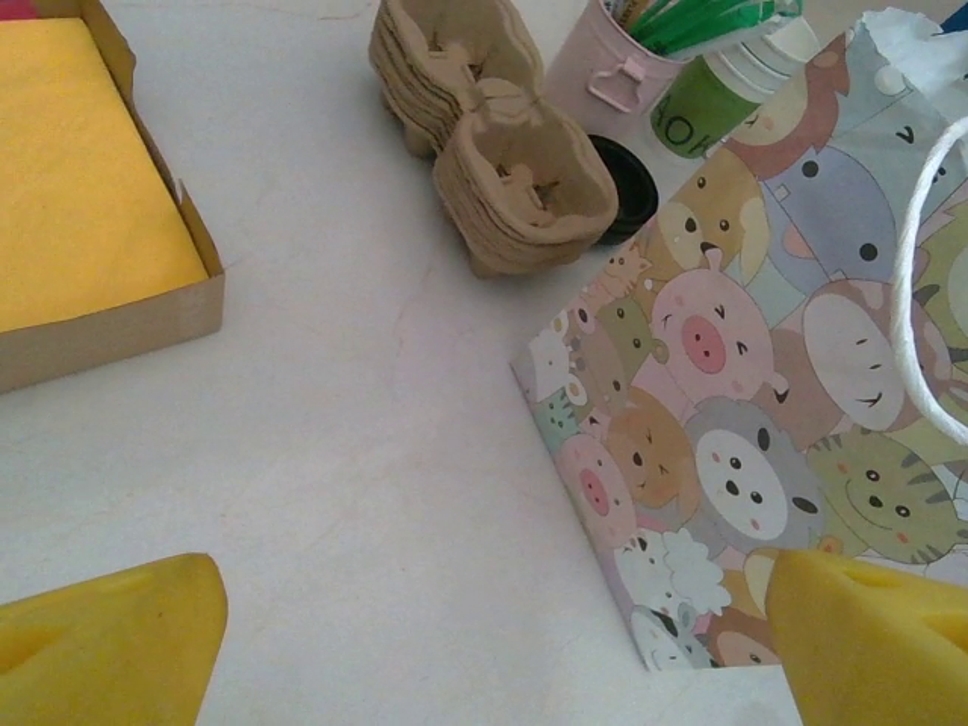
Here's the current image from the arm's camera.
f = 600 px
Suppose the planner flips the frame vertically. Which side, left or right, holds the yellow napkin at (96, 238)?
Answer:
left
If a pan meant to centre the cardboard box at (49, 351) went the wrong way, which edge of the view would the cardboard box at (49, 351) drift toward, left or right?
Answer:
left
